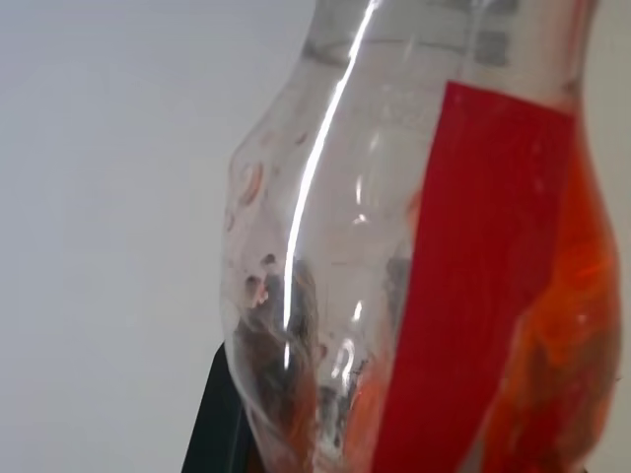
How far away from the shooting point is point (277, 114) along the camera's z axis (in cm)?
26.0

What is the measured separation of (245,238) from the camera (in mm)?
200

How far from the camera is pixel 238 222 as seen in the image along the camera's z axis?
210 mm
